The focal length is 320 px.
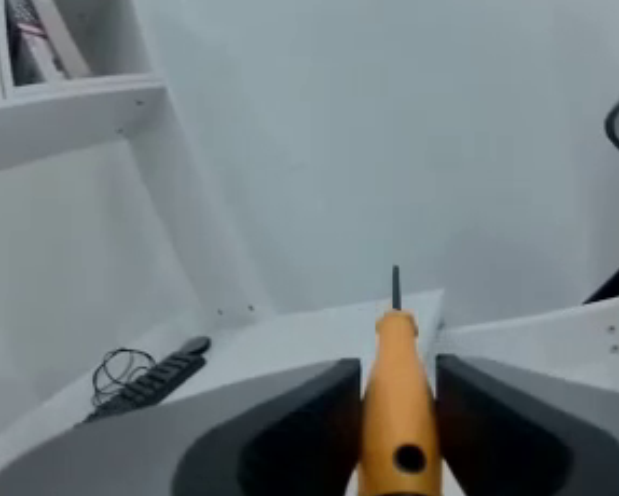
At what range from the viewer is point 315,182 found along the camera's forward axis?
86.7 cm

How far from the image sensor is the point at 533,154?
0.842m

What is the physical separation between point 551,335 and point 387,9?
956 mm

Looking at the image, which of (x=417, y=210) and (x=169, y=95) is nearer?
(x=169, y=95)

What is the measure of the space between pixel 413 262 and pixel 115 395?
0.765 metres

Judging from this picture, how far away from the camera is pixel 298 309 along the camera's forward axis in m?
0.912

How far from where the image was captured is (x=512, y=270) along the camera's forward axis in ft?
2.951

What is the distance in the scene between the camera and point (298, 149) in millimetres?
856

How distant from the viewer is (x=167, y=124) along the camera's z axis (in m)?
0.623

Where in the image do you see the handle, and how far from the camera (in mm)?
(397, 419), 103 mm

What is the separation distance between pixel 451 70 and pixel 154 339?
1.045m

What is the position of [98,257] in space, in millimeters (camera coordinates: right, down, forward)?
(-568, 36, 851)

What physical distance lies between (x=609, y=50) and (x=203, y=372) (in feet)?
5.520

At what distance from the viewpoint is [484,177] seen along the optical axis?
854 mm

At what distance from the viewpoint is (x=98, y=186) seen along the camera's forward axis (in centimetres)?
82.6

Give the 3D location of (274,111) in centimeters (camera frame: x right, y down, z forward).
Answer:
(-10.3, -36.2, 84.0)

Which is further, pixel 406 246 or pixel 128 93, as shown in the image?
pixel 406 246

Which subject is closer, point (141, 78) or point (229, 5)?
point (141, 78)
